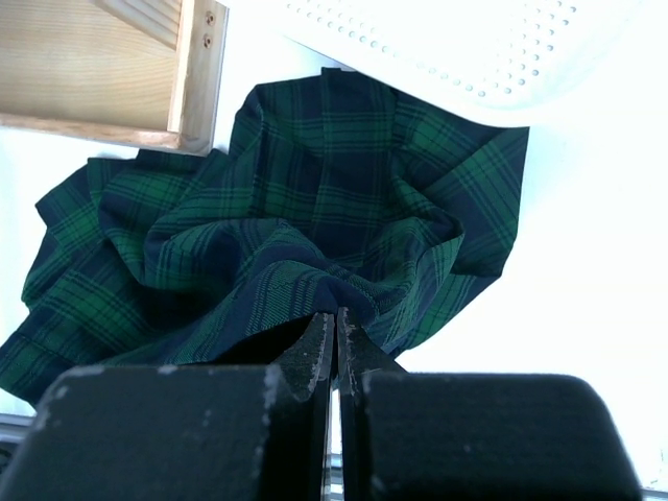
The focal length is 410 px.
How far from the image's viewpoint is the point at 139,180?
0.406 m

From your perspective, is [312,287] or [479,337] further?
[479,337]

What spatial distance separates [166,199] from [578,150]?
1.281 ft

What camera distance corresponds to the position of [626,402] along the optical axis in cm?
36.2

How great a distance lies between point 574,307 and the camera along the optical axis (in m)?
0.366

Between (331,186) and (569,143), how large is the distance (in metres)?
0.216

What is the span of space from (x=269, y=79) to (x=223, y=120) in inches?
2.56

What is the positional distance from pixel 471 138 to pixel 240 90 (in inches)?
9.67

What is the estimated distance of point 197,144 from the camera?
0.396 m

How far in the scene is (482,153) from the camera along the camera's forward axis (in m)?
0.325

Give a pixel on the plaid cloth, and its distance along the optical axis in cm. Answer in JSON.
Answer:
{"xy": [313, 209], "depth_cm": 36.8}

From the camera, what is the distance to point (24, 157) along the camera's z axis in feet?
1.700

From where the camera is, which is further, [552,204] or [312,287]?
[552,204]

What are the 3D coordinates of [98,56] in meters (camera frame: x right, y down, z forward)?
(-0.276, -0.239, 0.474)

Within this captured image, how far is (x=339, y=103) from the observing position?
370 millimetres

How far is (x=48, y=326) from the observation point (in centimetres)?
35.3

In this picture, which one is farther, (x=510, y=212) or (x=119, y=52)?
(x=119, y=52)

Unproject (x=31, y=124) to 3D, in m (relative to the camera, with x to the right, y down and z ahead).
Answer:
(-0.316, -0.141, 0.422)
